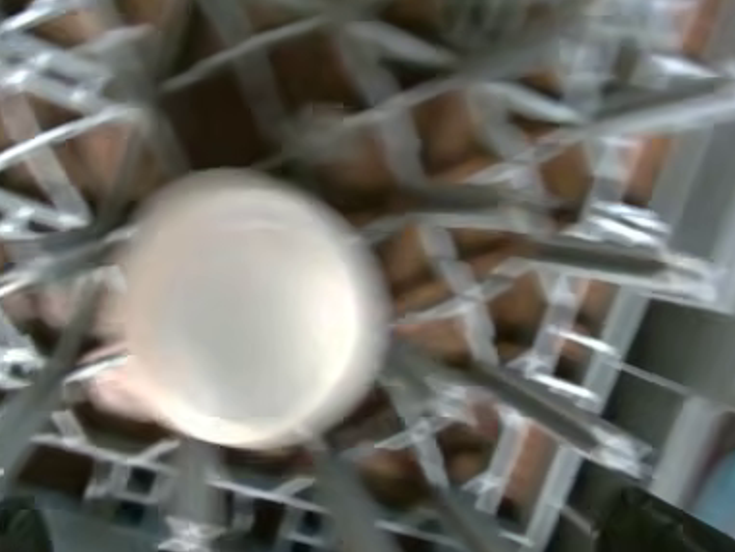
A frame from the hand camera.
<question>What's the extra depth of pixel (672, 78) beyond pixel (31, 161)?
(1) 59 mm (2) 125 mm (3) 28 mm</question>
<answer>(1)</answer>
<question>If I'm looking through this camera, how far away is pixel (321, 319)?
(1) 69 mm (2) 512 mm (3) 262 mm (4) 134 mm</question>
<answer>(4)</answer>
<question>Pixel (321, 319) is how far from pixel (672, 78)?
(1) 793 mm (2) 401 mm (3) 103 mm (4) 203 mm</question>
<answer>(4)</answer>
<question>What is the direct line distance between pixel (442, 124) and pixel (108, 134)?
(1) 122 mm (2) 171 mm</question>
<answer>(1)</answer>
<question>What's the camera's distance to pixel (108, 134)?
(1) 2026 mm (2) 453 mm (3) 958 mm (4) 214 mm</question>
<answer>(4)</answer>
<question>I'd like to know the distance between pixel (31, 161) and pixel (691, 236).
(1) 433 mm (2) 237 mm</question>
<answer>(2)</answer>
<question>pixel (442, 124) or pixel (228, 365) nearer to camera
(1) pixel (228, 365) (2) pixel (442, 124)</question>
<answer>(1)</answer>
